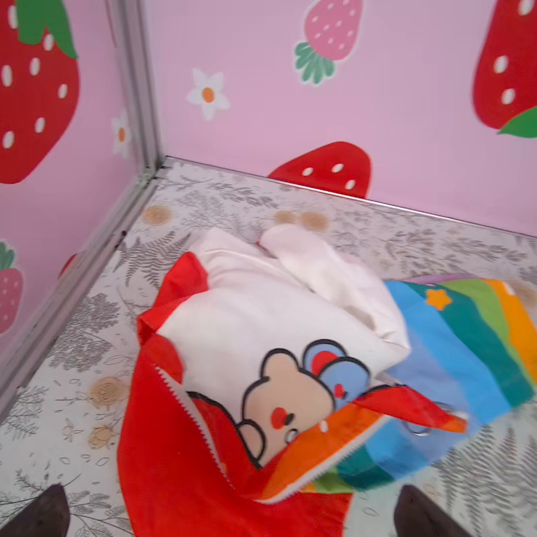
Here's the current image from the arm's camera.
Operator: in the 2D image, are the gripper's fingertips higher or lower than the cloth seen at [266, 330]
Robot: lower
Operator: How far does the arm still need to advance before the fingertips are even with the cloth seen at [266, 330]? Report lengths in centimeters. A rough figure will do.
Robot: 13
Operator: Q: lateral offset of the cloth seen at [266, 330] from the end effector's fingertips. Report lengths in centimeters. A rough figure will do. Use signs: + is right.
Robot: 2
